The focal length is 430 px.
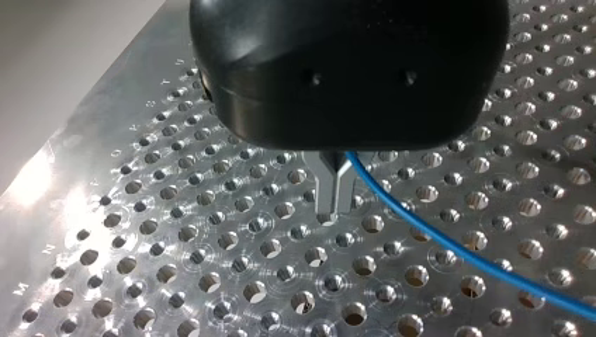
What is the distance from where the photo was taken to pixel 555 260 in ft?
0.53

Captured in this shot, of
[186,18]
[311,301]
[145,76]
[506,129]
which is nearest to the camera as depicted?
[311,301]

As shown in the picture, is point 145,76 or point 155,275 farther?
point 145,76

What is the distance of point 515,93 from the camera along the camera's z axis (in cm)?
21.7

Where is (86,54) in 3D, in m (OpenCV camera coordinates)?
(-0.178, -0.105, 0.352)

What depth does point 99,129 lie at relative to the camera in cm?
24.8

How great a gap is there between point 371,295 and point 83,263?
5.02 inches

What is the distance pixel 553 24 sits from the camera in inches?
9.71

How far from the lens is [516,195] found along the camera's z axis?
181mm

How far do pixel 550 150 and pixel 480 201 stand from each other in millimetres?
43

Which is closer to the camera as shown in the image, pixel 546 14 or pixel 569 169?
pixel 569 169

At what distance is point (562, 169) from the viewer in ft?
0.61

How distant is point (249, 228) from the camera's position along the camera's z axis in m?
0.19

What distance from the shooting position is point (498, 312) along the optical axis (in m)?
0.15

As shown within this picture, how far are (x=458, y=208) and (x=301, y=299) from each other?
0.08 meters

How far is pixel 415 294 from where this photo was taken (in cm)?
16.1

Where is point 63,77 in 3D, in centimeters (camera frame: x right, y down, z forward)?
(-18.6, -8.1, 33.3)

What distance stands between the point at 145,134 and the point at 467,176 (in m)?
0.17

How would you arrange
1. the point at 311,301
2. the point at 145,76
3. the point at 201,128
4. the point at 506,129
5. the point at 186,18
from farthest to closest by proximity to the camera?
the point at 186,18 > the point at 145,76 > the point at 201,128 > the point at 506,129 > the point at 311,301

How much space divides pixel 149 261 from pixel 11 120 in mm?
199

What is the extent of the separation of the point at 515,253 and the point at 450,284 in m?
0.03

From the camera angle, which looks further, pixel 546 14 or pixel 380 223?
pixel 546 14

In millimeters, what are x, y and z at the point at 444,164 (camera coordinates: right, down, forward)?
(65, -8, 196)
